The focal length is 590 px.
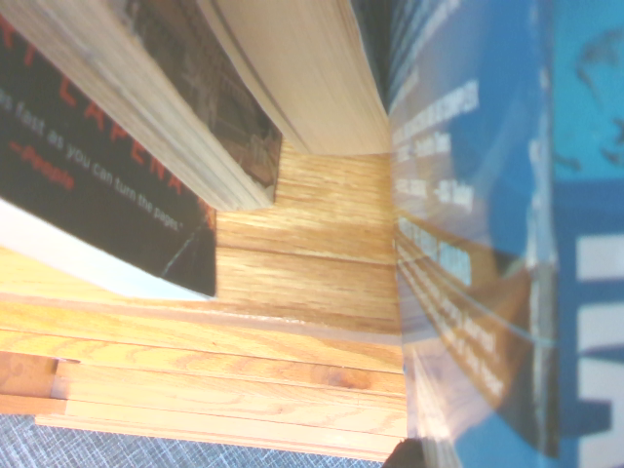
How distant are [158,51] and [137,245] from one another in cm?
4.4

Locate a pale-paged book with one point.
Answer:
(302, 77)

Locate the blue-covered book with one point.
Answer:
(468, 186)

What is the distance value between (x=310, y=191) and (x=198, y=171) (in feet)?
0.130

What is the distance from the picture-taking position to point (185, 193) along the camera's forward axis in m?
0.144

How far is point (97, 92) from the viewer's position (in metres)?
0.101

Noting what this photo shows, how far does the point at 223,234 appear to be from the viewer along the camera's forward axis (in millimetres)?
161

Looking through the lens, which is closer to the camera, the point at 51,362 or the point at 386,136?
the point at 386,136

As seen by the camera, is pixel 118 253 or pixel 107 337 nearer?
pixel 118 253

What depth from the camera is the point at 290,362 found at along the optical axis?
0.485 meters

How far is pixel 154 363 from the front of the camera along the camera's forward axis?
0.477 metres

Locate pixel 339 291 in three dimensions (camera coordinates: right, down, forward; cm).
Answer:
(0.7, 1.7, 15.8)

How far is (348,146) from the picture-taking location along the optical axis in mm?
165

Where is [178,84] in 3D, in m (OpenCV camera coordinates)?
(-0.024, -0.025, 0.104)

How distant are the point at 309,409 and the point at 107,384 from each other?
0.933 feet

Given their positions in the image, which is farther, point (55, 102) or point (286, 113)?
point (286, 113)

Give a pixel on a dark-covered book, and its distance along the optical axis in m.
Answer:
(107, 166), 0.111 m

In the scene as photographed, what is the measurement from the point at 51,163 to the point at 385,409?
2.658 feet

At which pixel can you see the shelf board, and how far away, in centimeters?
[306,269], 15.9 centimeters

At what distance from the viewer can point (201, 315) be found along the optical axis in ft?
0.520

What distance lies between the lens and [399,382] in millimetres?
486
